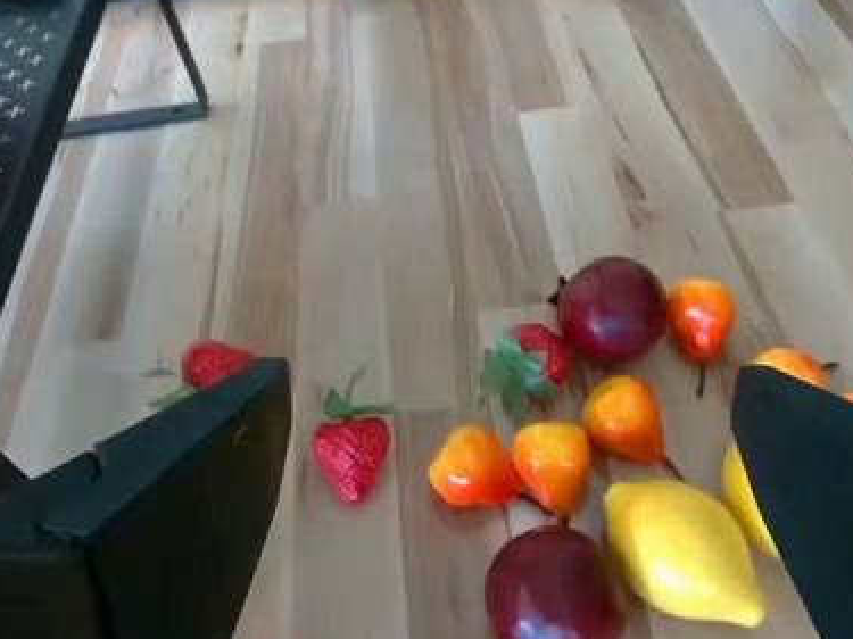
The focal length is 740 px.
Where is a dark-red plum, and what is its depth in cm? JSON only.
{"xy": [551, 594], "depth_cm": 24.5}
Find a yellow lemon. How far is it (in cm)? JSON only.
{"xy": [678, 553], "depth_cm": 25.4}
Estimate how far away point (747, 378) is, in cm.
10.5
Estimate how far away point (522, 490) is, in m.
0.304
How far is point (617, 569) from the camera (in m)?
0.266
